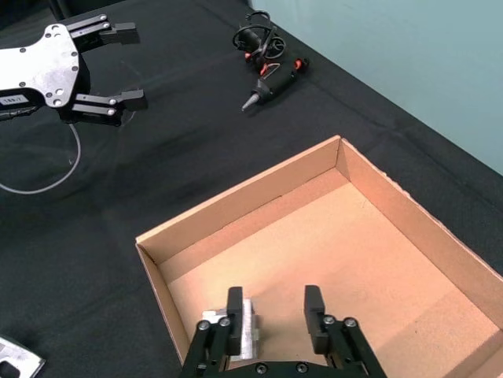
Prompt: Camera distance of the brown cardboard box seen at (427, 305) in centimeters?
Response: roughly 22.8 cm

